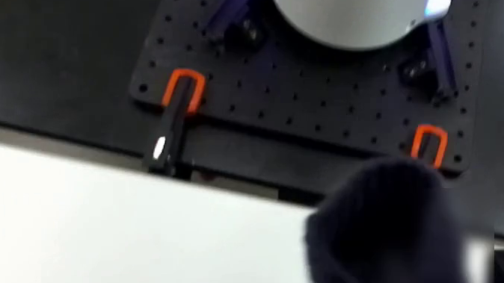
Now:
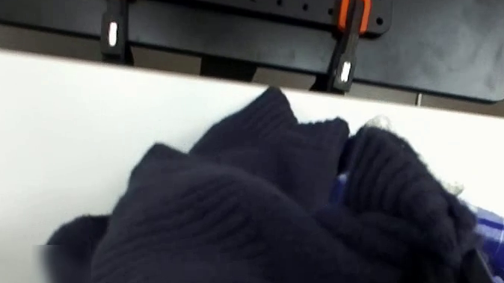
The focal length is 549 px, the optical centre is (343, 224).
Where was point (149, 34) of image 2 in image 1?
[205, 158]
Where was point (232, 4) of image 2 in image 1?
[295, 133]
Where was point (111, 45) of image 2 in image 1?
[155, 158]
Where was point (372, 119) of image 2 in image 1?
hidden
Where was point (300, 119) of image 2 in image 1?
hidden
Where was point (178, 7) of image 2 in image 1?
[239, 134]
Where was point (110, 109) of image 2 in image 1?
[134, 221]
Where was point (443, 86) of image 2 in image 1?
out of view
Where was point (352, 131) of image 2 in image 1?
hidden
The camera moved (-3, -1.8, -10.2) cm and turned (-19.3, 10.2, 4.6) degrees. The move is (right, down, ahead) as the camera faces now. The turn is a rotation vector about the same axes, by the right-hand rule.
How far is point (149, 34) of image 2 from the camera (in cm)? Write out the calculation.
Match in image 1: (205, 158)
Lens distortion: small
Corrected for the turn = (205, 158) rotated by (19.3, -10.2, -4.6) degrees = (58, -40)
Parallax in x = 58 - 149 = -91 px
Pixels from centre = 58 - 343 = -285 px
Depth = (focal length * move right - pixels from centre * move ahead) / parallax = (549 * (-3) - (-285) * (-10.2)) / (-91) = (-1647 - 2907) / (-91) = -4554 / (-91) = 50.0 cm
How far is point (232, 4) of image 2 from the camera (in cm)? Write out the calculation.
Match in image 1: (295, 133)
Lens distortion: small
Corrected for the turn = (295, 133) rotated by (19.3, -10.2, -4.6) degrees = (164, -75)
Parallax in y = -75 - 4 = -79 px
Pixels from centre = -75 - 224 = -299 px
Depth = (focal length * move down - pixels from centre * move ahead) / parallax = (549 * (-1.8) - (-299) * (-10.2)) / (-79) = (-988.2 - 3049.8) / (-79) = -4038 / (-79) = 51.1 cm
